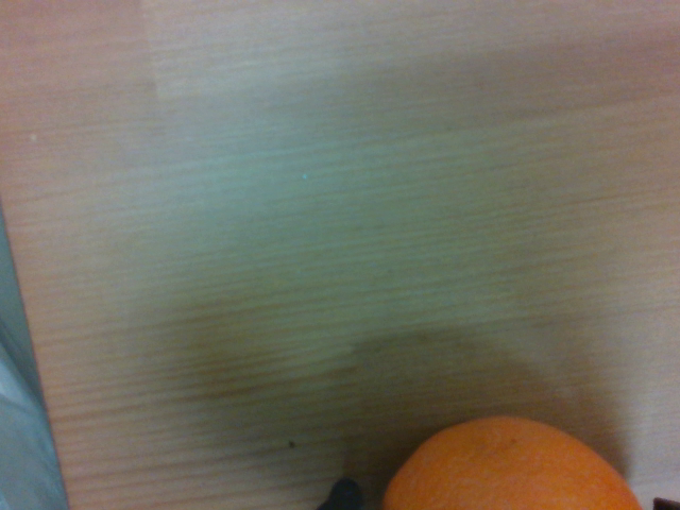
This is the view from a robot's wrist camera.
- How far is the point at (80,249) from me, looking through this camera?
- roughly 14.5 cm
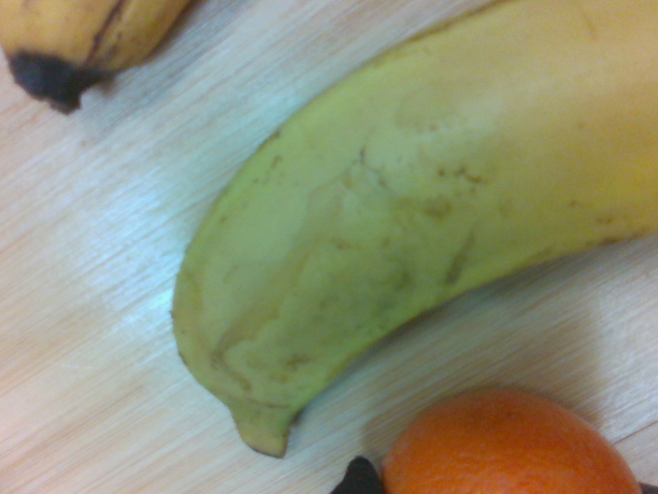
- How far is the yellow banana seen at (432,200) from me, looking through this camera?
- roughly 8.5 cm
